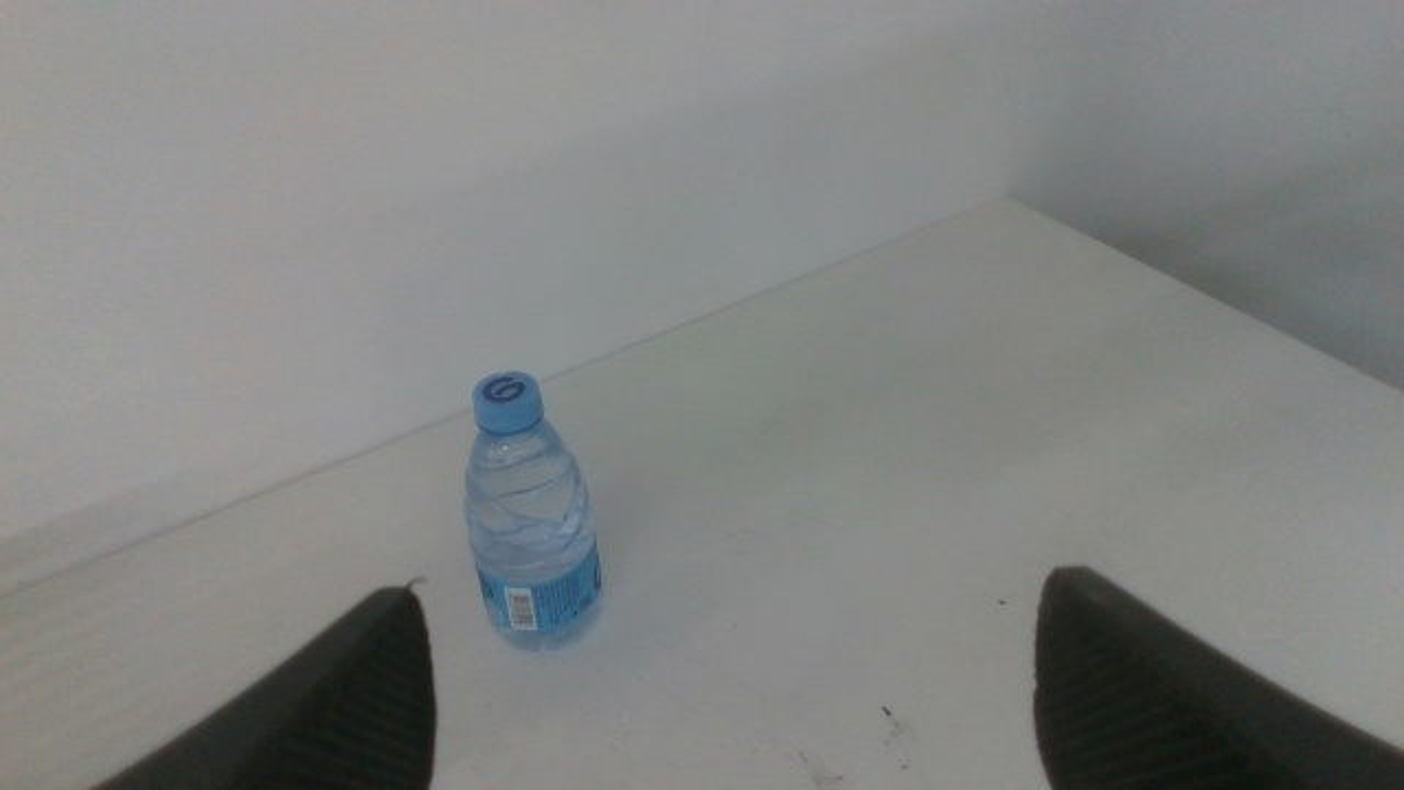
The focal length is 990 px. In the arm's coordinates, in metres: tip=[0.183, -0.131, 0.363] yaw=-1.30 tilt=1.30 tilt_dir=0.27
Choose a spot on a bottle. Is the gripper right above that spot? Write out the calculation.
Bottle: pixel (529, 516)
Where the gripper would land: below the picture
Error right in the picture ≈ -0.091 m
Error up in the picture ≈ 0.271 m
Picture right, in the arm's axes = (cos(yaw), sin(yaw)) = (cos(-1.30), sin(-1.30)) = (0.267, -0.964)
Picture up, in the arm's axes = (-sin(yaw), cos(yaw)) = (0.964, 0.267)
Move = error right × picture right + error up × picture up = -0.091 × (0.267, -0.964) + 0.271 × (0.964, 0.267) = (0.237, 0.160) m
New position = tip + move = (0.183, -0.131) + (0.237, 0.160) = (0.420, 0.029) m
Distance to move = √(0.237² + 0.160²) = 0.286 m
Lined up (within 0.02 m)? 0.286 ≥ 0.02, so no
